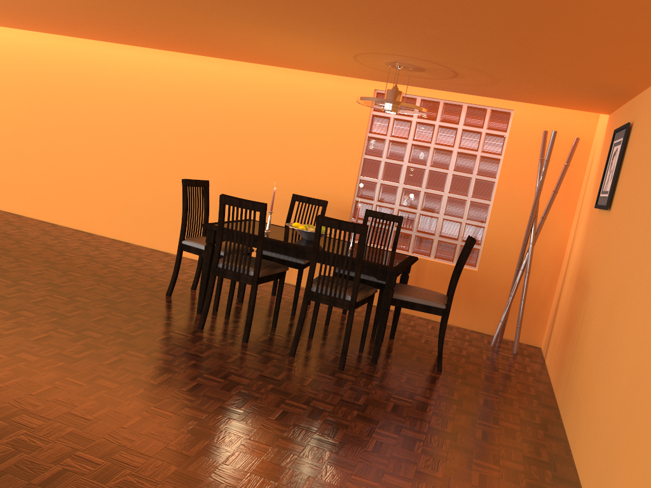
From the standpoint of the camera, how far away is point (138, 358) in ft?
8.88

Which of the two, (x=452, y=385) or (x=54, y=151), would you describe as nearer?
(x=452, y=385)

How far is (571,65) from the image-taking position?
2571mm

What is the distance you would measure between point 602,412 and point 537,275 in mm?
2155

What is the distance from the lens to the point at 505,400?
10.0 ft

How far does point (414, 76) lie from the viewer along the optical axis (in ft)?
11.8

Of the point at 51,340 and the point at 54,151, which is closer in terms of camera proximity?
the point at 51,340

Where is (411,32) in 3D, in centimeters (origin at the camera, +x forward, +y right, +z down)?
(252, 38, -95)

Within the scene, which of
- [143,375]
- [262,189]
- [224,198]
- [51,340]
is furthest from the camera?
[262,189]

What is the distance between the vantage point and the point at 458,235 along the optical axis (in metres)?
4.43

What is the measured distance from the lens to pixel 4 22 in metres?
4.68

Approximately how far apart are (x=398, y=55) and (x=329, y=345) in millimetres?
1719

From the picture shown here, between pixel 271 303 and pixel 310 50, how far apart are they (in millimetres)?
1784

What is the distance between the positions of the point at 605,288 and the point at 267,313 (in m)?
2.11

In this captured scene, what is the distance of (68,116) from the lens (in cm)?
536

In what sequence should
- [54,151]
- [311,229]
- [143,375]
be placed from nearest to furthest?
[143,375], [311,229], [54,151]

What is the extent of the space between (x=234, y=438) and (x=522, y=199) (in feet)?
9.84

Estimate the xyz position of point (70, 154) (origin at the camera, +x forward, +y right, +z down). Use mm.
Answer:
(5392, -2441, -854)

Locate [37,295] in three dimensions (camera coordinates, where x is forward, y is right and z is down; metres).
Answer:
(3.33, -1.70, 0.31)

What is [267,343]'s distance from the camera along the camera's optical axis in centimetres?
325

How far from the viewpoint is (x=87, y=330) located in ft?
9.61

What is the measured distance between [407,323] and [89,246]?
278cm

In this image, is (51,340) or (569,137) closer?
(51,340)
